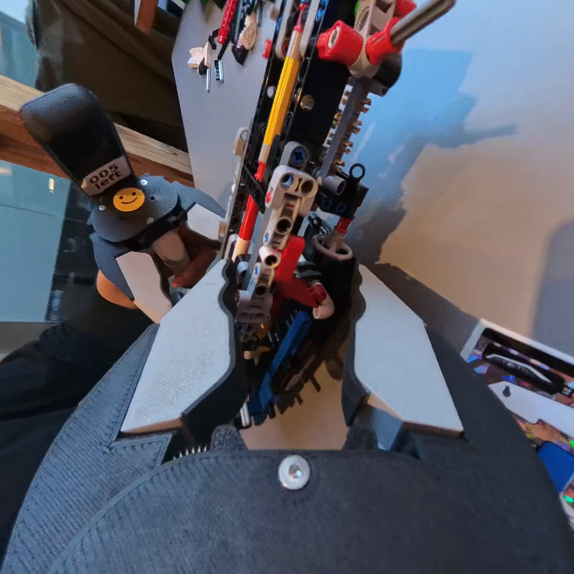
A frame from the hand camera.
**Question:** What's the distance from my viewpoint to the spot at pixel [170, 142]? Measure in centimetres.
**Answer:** 134.7 cm

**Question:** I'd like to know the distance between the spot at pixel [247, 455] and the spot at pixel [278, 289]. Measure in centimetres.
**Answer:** 8.2 cm

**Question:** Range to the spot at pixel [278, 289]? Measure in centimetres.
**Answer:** 12.7 cm

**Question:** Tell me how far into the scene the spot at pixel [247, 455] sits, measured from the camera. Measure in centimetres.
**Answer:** 5.2 cm

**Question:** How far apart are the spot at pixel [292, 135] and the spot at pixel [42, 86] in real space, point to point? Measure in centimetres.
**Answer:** 151.3 cm

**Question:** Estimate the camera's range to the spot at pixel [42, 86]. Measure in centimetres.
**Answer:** 105.3 cm

